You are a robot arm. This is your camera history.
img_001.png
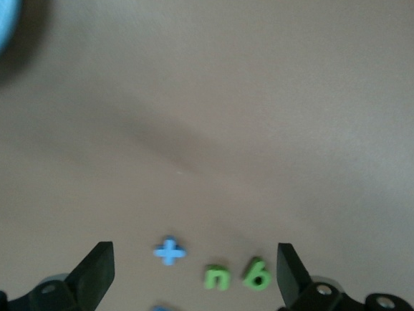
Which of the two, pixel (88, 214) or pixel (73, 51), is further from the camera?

pixel (88, 214)

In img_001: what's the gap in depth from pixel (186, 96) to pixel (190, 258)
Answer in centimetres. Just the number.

4.0

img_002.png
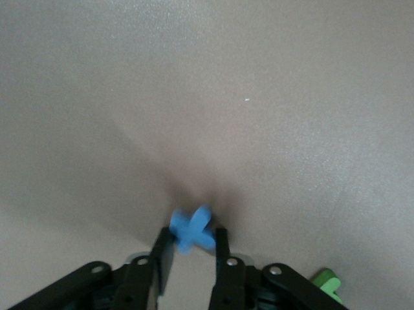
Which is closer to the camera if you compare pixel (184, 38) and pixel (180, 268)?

pixel (184, 38)

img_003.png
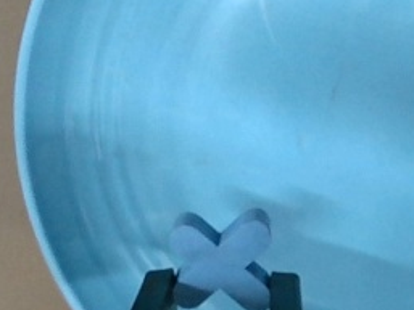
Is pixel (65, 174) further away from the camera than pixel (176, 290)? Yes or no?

Yes

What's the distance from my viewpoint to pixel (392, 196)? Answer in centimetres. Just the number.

17.9

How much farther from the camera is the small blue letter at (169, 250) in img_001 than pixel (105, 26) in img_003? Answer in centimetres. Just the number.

11.1

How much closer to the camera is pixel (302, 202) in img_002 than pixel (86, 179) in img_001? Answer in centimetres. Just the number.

12.7

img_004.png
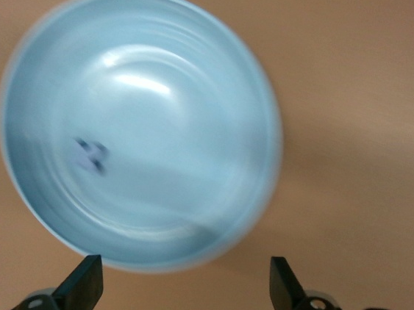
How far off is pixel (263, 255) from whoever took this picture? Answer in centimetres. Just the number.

23.8

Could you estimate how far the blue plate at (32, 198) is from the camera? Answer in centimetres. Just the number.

21.7

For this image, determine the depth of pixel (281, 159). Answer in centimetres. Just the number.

22.0

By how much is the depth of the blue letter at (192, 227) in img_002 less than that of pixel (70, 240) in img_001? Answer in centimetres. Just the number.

14.8

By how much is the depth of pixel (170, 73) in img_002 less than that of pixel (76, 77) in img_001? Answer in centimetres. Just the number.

11.8

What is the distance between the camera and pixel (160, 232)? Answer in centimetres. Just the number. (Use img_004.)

22.9

